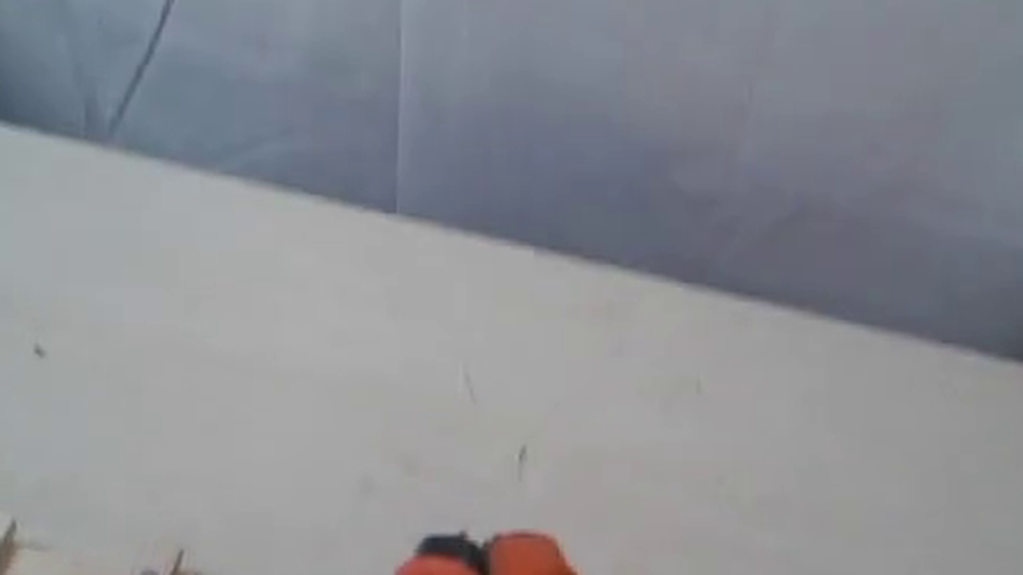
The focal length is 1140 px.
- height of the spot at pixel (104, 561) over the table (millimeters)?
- Approx. 0 millimetres
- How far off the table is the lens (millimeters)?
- Approx. 421 millimetres
